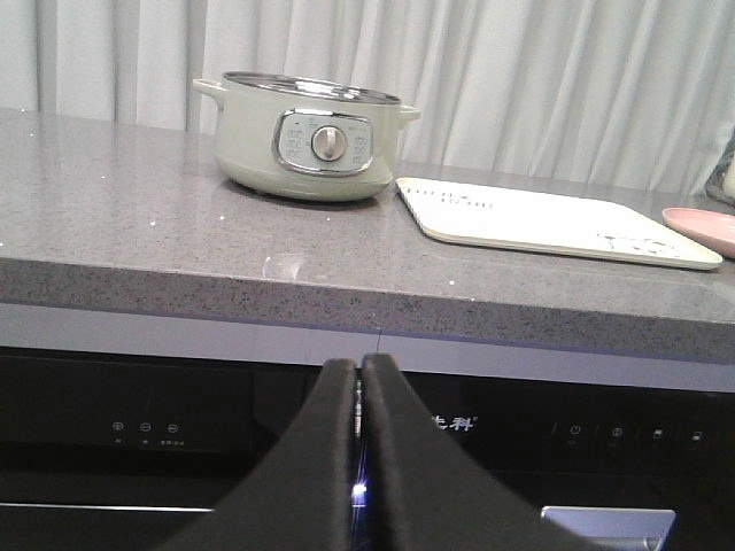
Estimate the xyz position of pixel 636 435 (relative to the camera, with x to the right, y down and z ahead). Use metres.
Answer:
(0.298, 0.195, 0.605)

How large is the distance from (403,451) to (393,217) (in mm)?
639

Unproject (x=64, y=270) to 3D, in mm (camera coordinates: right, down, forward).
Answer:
(-235, 16, 465)

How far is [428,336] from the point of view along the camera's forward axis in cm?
53.2

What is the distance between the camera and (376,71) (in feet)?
3.479

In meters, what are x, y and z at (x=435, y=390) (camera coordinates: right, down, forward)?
(0.080, 0.137, 0.559)

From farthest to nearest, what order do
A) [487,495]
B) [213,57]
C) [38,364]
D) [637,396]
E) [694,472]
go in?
[213,57], [694,472], [637,396], [38,364], [487,495]

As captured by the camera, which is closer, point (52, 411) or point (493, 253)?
point (52, 411)

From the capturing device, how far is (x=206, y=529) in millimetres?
62

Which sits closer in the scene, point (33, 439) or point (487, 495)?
point (487, 495)

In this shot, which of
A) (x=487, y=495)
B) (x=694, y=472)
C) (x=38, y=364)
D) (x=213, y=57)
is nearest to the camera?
(x=487, y=495)

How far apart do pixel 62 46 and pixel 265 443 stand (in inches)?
32.09

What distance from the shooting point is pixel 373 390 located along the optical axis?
100mm

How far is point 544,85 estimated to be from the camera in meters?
1.104

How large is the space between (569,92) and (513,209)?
1.312 feet

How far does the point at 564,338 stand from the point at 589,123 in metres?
0.747

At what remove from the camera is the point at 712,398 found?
0.598m

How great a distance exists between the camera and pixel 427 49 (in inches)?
41.16

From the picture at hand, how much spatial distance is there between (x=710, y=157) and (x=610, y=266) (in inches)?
28.30

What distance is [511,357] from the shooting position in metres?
0.549

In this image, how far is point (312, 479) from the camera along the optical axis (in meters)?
0.073

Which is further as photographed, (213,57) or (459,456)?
(213,57)

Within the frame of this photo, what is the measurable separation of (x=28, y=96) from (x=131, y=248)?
70.3cm
